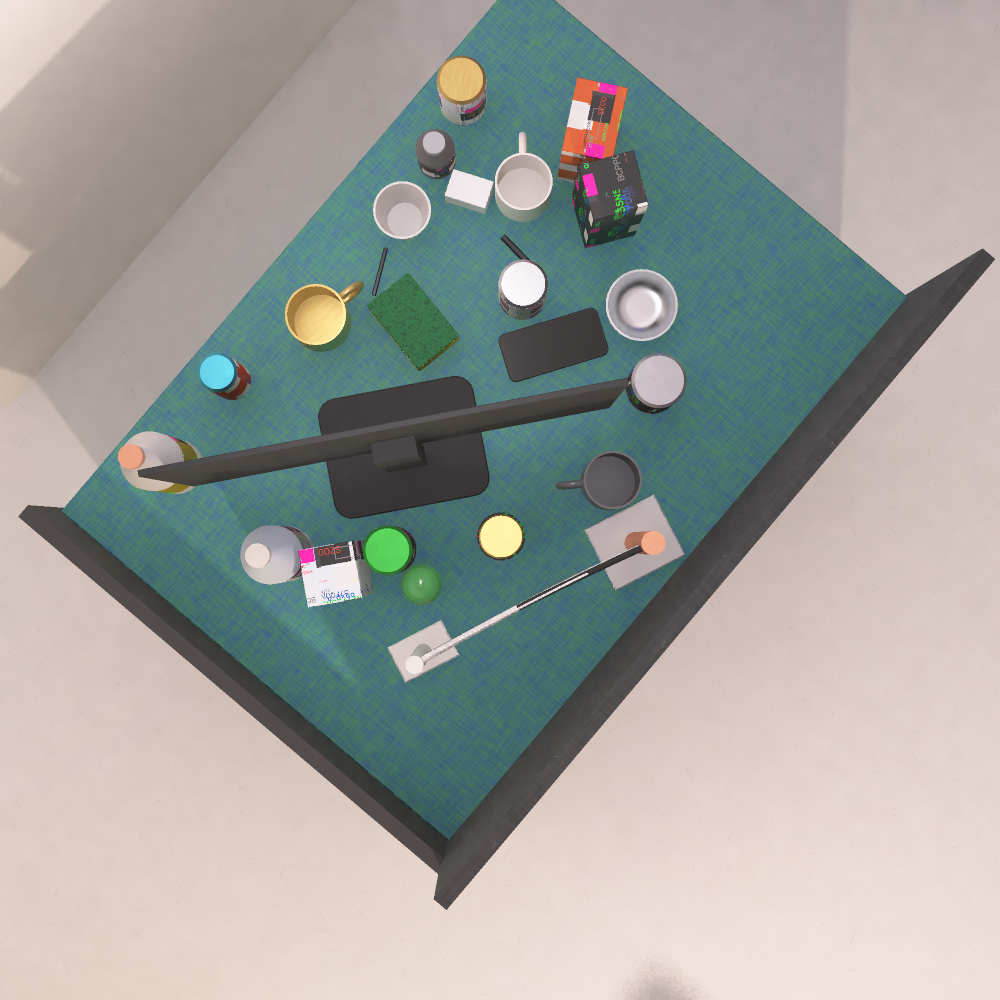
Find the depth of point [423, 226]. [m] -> 2.32 m
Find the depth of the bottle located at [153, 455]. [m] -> 2.15 m
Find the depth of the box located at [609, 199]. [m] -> 2.18 m
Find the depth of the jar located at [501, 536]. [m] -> 2.23 m
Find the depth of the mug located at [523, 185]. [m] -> 2.40 m
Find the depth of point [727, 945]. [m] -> 2.98 m
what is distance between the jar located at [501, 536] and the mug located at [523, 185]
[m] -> 0.51 m
